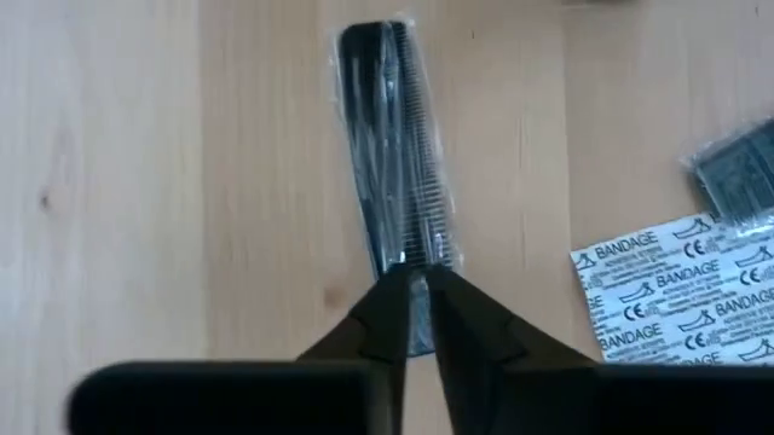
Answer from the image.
For someone standing in front of the camera and facing it, is the bandage packet near x=671, y=284 to their right or left?
Options: left | right
=> left
If tape were laid horizontally from the left edge of the picture, which would it reach using less tape, the wrapped black comb near x=398, y=255 or the bandage packet near x=671, y=284?
Options: the bandage packet | the wrapped black comb
=> the wrapped black comb
